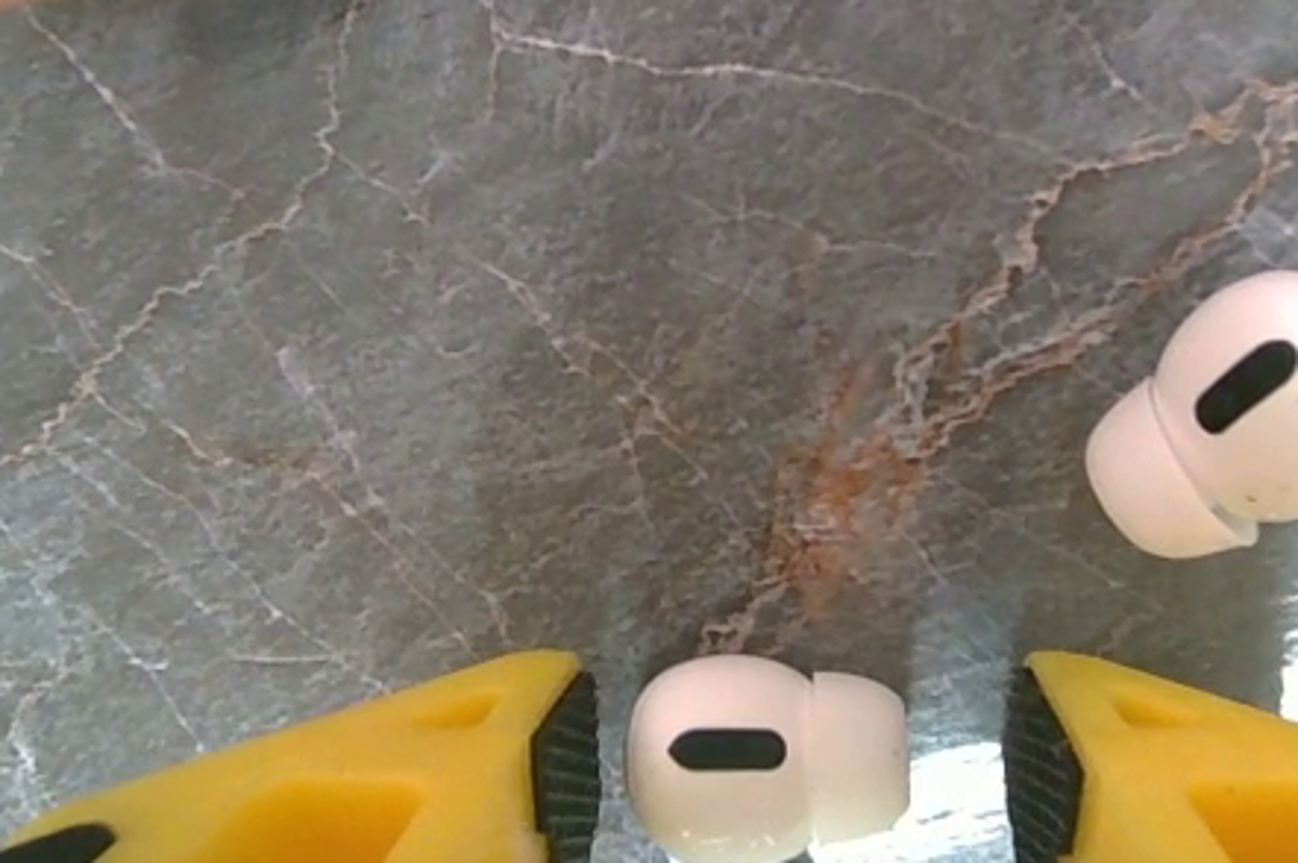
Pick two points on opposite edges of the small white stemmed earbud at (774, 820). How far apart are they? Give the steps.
Actual size ≈ 1.9 cm
Endpoints: (641, 820), (897, 820)
Size in pixels = 897 - 641 = 256 px
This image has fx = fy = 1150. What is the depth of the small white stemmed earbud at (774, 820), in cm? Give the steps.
Depth = focal length * actual size / size in pixels = 1150 * 1.9 / 256 = 8.5 cm
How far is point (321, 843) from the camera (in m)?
0.07
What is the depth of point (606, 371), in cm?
9.0
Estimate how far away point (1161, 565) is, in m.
0.09
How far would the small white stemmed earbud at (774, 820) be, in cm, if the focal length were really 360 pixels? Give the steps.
Depth = focal length * actual size / size in pixels = 360 * 1.9 / 256 = 2.7 cm
